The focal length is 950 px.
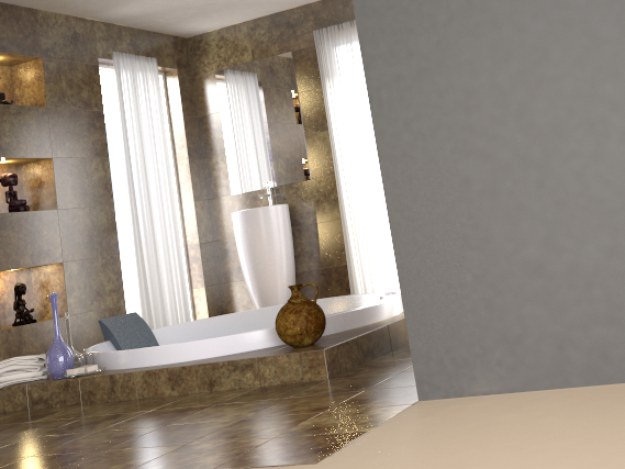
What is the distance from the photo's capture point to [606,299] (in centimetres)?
299

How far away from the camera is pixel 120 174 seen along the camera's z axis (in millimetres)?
8314

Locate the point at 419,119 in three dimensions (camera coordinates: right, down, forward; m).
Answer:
(0.36, -0.39, 3.24)

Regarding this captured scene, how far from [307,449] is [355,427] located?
237mm

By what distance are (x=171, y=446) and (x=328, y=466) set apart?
0.84 m

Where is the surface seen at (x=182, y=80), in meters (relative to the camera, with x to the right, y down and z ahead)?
(-1.12, -1.32, 8.16)

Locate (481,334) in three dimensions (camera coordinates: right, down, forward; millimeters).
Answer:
(553, 318, 3191)

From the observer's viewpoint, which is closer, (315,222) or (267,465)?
(267,465)

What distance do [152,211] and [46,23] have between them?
166cm

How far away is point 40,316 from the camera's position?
22.4 ft

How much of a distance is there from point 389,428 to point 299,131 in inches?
199

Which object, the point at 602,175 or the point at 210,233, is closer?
the point at 602,175

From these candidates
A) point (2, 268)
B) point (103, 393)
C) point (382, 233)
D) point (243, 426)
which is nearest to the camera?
point (243, 426)

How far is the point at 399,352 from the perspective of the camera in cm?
467

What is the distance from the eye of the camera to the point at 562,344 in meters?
3.07

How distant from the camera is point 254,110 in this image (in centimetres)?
800

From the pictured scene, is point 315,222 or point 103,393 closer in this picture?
point 103,393

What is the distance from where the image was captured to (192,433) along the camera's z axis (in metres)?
3.48

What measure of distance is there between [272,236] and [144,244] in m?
0.97

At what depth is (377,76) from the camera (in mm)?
3299

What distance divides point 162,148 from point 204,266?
1.06m

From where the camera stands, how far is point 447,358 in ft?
10.7

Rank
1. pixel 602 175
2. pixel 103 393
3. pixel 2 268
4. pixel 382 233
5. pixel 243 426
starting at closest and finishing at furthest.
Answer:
pixel 602 175, pixel 243 426, pixel 103 393, pixel 2 268, pixel 382 233
